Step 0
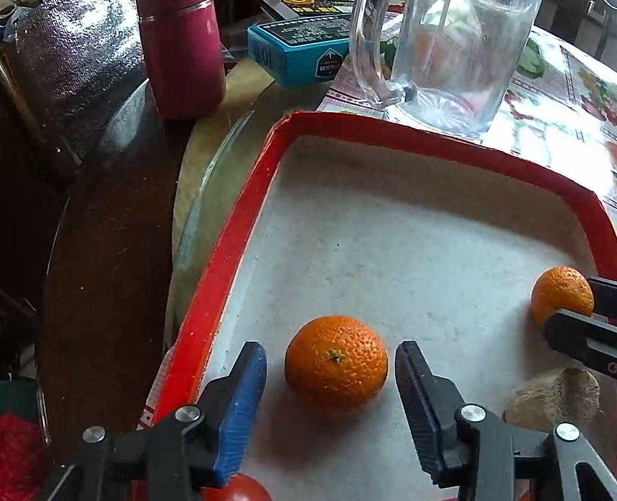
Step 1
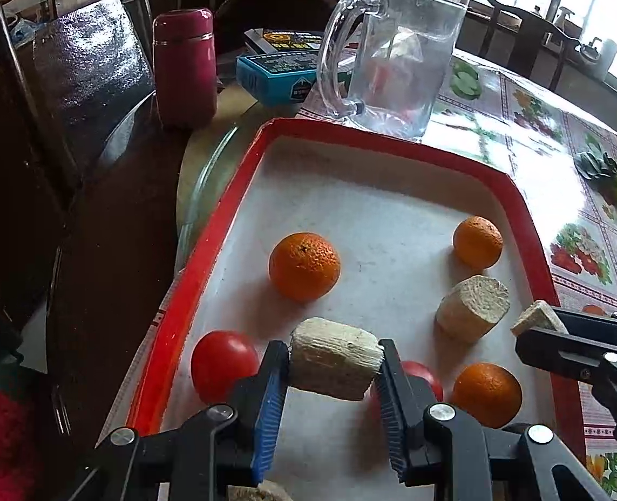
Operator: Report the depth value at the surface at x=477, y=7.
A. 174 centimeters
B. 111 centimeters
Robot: B
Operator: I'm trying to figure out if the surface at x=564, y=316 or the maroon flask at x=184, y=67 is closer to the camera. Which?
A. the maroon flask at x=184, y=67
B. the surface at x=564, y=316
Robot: B
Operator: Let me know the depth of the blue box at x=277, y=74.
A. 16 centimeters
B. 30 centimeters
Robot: B
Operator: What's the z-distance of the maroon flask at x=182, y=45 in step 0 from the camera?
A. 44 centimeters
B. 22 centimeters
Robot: B
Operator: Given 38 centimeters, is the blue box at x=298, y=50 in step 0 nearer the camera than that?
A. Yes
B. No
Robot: A
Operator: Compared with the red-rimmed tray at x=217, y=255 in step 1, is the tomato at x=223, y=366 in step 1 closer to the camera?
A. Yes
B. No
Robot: A
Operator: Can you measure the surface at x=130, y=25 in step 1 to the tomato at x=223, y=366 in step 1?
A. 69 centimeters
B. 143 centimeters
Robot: A
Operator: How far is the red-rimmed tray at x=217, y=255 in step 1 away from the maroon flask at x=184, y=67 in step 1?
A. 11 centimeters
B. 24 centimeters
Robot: B
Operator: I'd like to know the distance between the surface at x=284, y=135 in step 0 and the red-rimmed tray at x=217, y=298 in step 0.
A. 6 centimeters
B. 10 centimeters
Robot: B
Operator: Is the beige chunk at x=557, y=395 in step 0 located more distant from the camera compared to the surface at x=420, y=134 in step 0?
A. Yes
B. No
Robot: B
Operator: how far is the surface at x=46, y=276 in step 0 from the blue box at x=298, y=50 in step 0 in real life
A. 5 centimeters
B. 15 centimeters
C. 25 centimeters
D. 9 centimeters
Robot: C
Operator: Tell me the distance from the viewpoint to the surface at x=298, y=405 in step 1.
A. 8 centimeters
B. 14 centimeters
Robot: B
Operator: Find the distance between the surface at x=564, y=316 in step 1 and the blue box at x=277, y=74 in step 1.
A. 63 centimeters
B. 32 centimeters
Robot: B
